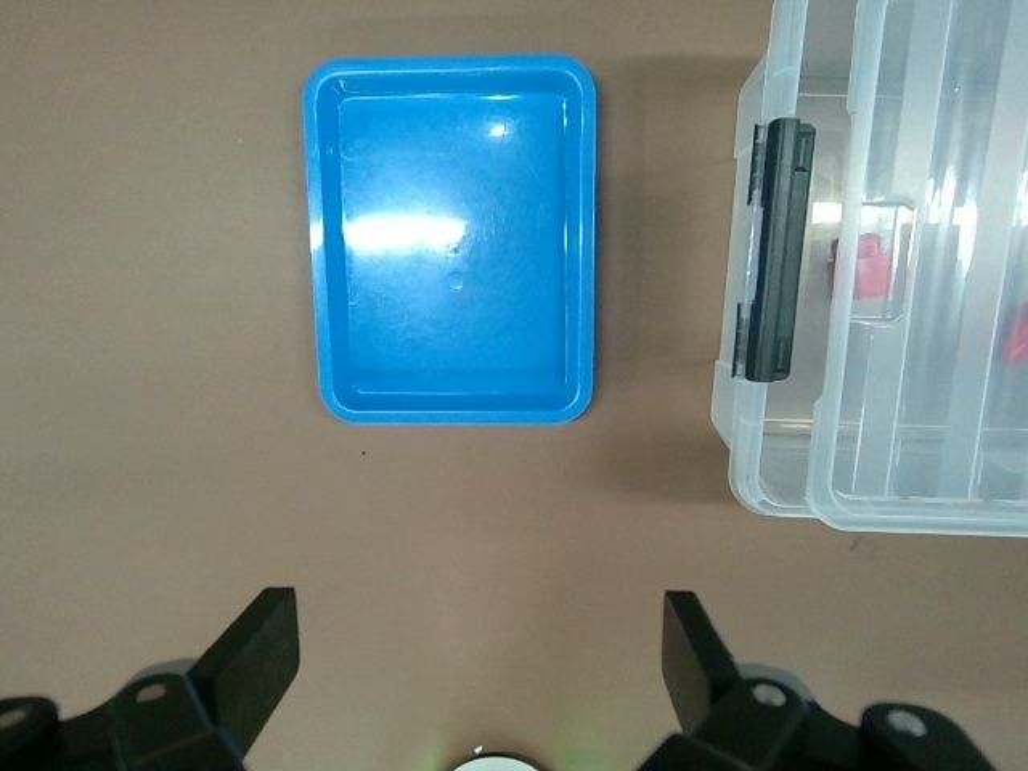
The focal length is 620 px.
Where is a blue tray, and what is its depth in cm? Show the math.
Pixel: (452, 167)
Edges: (449, 58), (449, 421)
Size in the image = 421 − 58 = 363 px
True size ≈ 32.7 cm
Distance = focal length × true size / size in the image = 620 × 32.7 / 363 = 55.9 cm
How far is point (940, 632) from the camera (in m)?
0.660
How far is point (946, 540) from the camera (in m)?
0.643
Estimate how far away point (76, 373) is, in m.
0.632
